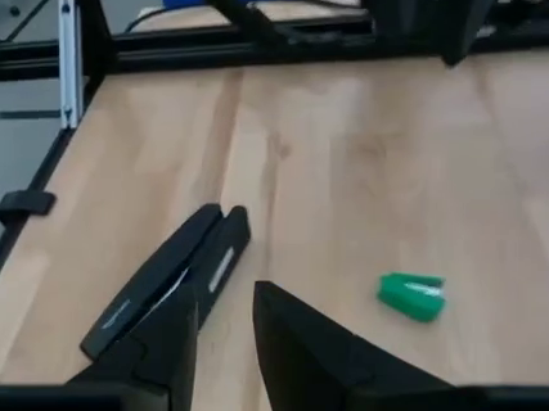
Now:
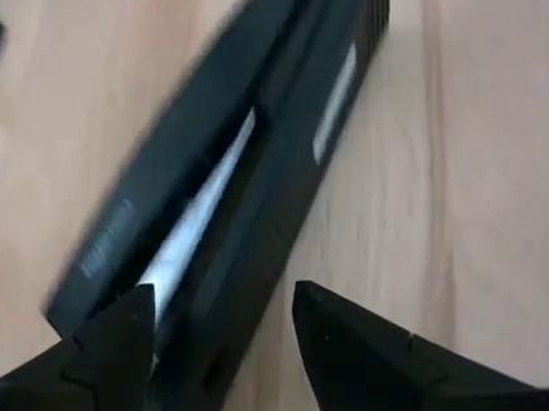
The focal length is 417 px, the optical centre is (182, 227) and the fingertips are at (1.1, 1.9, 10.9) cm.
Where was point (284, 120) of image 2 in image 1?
[197, 272]
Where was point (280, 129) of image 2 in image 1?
[195, 276]
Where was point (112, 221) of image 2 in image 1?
[120, 307]
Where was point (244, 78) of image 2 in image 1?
[183, 255]
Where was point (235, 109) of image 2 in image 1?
[178, 268]
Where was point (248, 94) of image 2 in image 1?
[184, 262]
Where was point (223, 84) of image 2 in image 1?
[170, 257]
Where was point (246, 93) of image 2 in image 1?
[183, 261]
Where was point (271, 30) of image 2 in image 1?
[198, 234]
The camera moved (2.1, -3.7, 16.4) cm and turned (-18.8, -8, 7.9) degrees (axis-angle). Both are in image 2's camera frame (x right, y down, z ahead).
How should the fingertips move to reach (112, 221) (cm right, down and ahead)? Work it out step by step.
Same point in image 1: (120, 307)
Lens distortion: small
Without the rotation = (120, 307) rotated by (18.8, 8, -7.9) degrees = (181, 173)
Shift in x = 181 - 112 = 69 px
Pixels from centre = 181 - 182 = -1 px
Depth = (focal length * move right - pixels from centre * move ahead) / shift = (417 * 2.1 - (-1) * 16.4) / 69 = (875.7 - (-16.4)) / 69 = 892.1 / 69 = 12.9 cm
Right of the camera = (x - centre x) * depth / focal length = (112 - 182) * 12.9 / 417 = -2.2 cm
Down from the camera = (y - centre y) * depth / focal length = (221 - 227) * 12.9 / 417 = -0.2 cm
Offset = (right, down, depth) - fingertips = (-2.2, -0.2, 12.9) - (1.1, 1.9, 10.9) = (-3.3, -2.1, 2.0) cm
Between the fingers? no
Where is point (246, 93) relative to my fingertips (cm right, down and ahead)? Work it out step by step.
Same point in image 1: (183, 261)
Lens distortion: small, but the shift is too small to rely on once the turn is undone
Estimated depth ≈ 12.4 cm
Right of the camera = (x - centre x) * depth / focal length = (246 - 182) * 12.4 / 417 = 1.9 cm
Down from the camera = (y - centre y) * depth / focal length = (93 - 227) * 12.4 / 417 = -4.0 cm
Offset = (right, down, depth) - fingertips = (1.9, -4.0, 12.4) - (1.1, 1.9, 10.9) = (0.8, -5.9, 1.5) cm
Between the fingers? no
